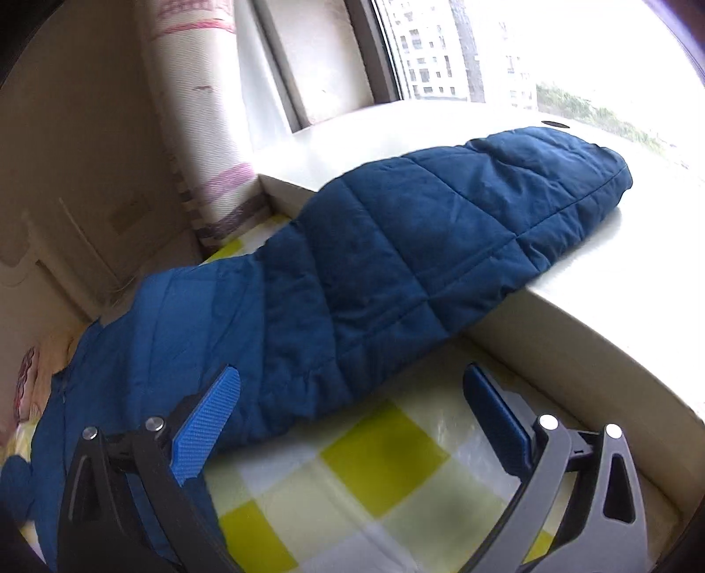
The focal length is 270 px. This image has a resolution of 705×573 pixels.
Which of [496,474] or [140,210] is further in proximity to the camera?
[140,210]

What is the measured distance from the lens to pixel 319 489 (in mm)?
143

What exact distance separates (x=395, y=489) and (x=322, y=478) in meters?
0.05

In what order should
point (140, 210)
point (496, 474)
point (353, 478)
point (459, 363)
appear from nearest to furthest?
point (496, 474)
point (353, 478)
point (459, 363)
point (140, 210)

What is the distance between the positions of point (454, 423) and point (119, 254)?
1.12 metres

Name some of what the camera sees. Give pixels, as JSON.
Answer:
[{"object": "white window sill", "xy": [594, 273]}]

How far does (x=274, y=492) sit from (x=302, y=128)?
0.61m

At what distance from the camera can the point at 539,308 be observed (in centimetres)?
12.9

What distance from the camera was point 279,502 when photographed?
5.47 inches

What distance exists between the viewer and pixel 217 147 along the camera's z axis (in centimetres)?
31.6

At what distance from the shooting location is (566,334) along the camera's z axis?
0.12 m

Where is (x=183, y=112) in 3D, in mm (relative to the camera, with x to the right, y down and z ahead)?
(-235, -249, 263)

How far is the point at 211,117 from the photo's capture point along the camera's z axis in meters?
0.29

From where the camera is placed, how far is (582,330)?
0.11 m

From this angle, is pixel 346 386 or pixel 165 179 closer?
pixel 346 386

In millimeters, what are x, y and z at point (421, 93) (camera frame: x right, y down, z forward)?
(163, -464, 500)

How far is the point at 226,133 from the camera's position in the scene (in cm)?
31.2
